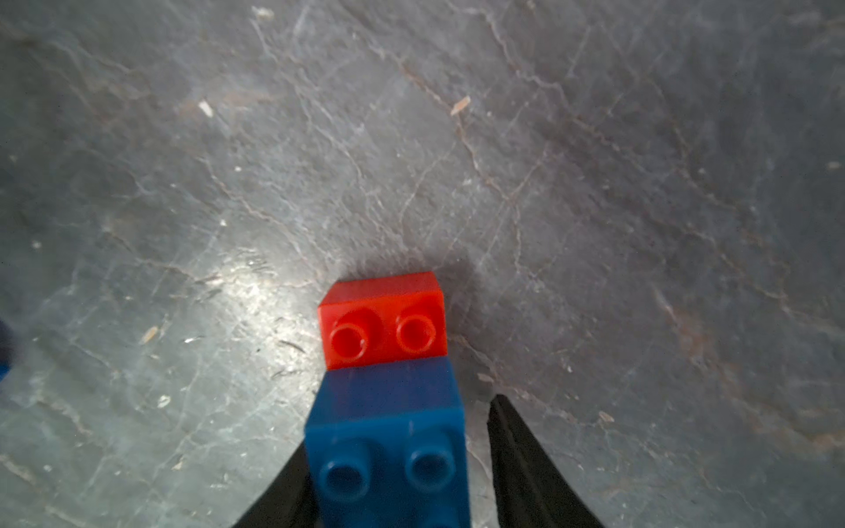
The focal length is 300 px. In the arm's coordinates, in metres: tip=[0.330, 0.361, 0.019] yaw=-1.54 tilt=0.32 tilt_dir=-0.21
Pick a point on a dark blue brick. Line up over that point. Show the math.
Dark blue brick: at (388, 412)
Where the gripper would land: (416, 412)
Error right in the image ≈ -0.009 m
Error up in the image ≈ 0.026 m
Image right, in the arm's axes = (cos(yaw), sin(yaw)) = (cos(-1.54), sin(-1.54)) = (0.031, -1.000)
Image up, in the arm's axes = (-sin(yaw), cos(yaw)) = (1.000, 0.031)
Move = error right · image right + error up · image up = -0.009 · (0.031, -1.000) + 0.026 · (1.000, 0.031) = (0.026, 0.010) m
Target = tip + move = (0.330, 0.361) + (0.026, 0.010) = (0.356, 0.371) m
Distance to move = √(0.026² + 0.010²) = 0.028 m
Lined up before the move (within 0.02 m)? 0.028 ≥ 0.02, so no
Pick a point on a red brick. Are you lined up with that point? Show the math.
Red brick: at (382, 320)
Where the gripper would land: (416, 412)
Error right in the image ≈ -0.011 m
Error up in the image ≈ 0.038 m
Image right, in the arm's axes = (cos(yaw), sin(yaw)) = (cos(-1.54), sin(-1.54)) = (0.031, -1.000)
Image up, in the arm's axes = (-sin(yaw), cos(yaw)) = (1.000, 0.031)
Move = error right · image right + error up · image up = -0.011 · (0.031, -1.000) + 0.038 · (1.000, 0.031) = (0.038, 0.012) m
Target = tip + move = (0.330, 0.361) + (0.038, 0.012) = (0.368, 0.373) m
Distance to move = √(0.038² + 0.012²) = 0.040 m
Lined up (within 0.02 m)? 0.040 ≥ 0.02, so no
